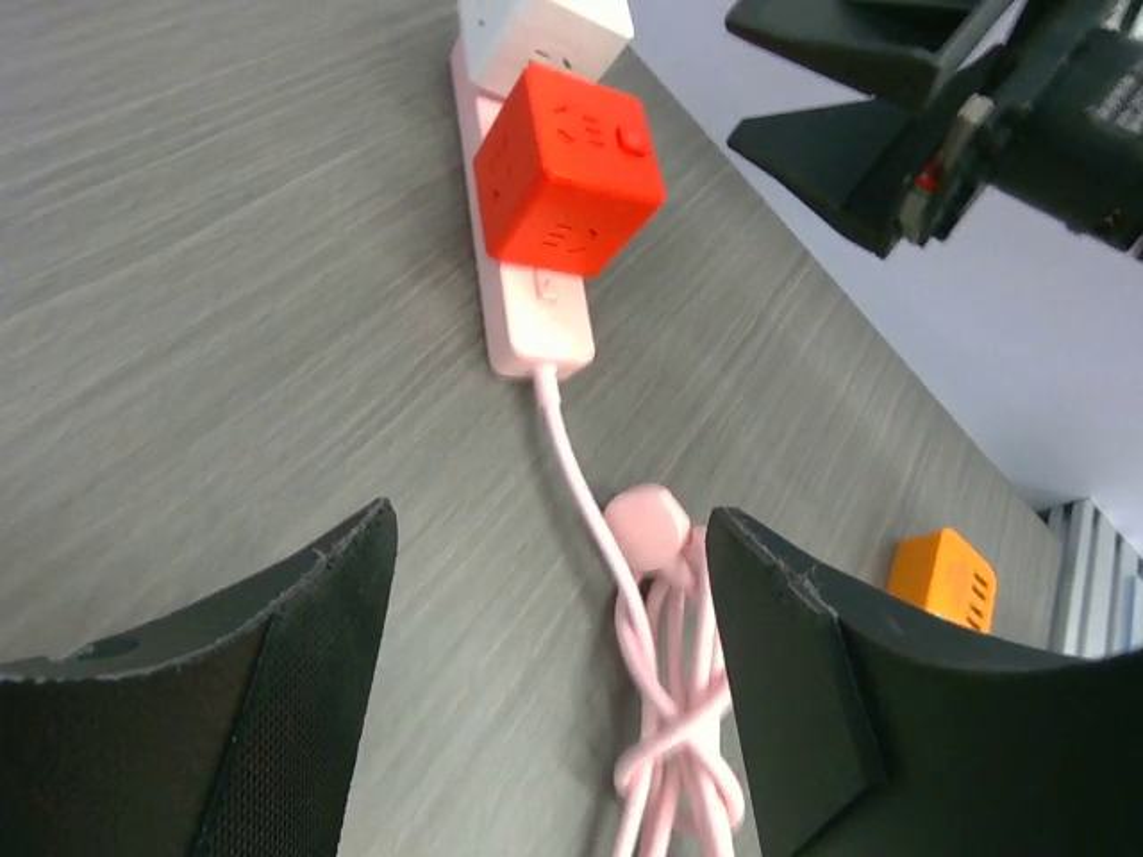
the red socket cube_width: 81 mm.
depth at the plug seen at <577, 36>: 319 mm.
